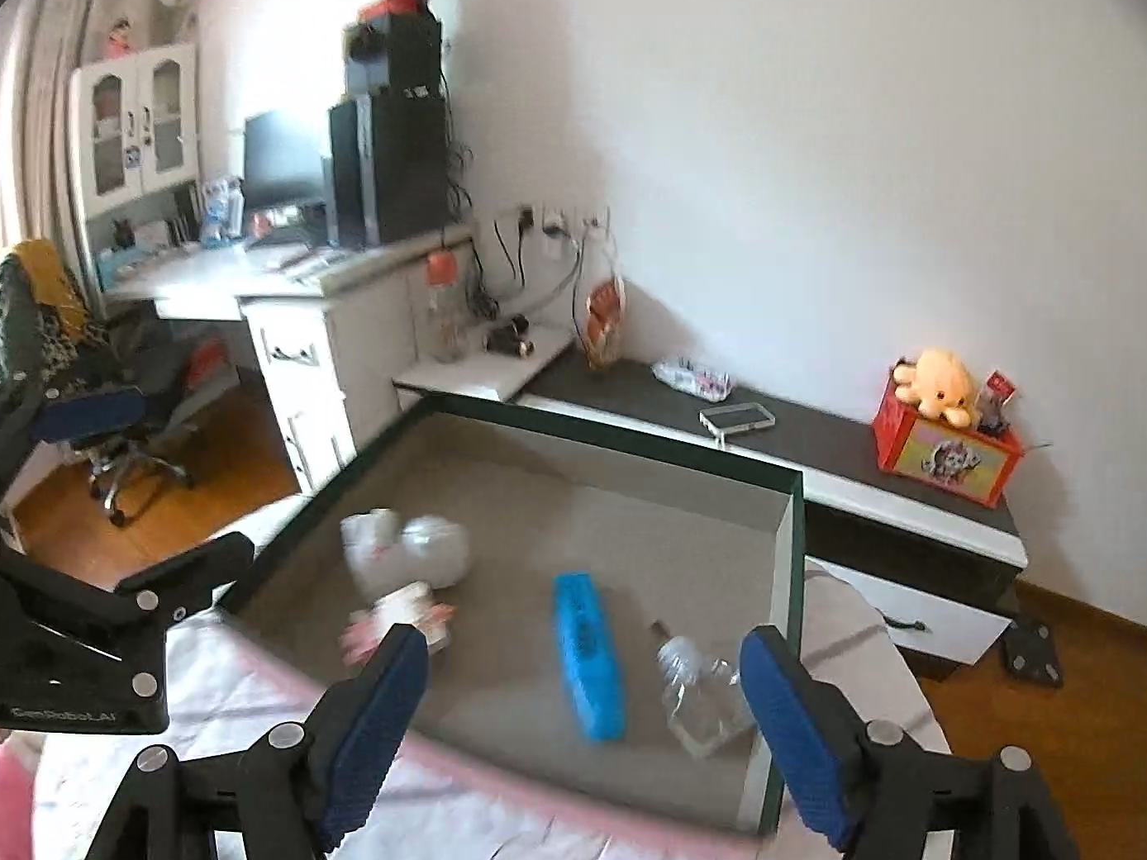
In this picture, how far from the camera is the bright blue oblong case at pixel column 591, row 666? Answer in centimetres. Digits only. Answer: 24.4
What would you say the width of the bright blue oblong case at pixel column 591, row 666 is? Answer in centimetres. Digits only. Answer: 2.9
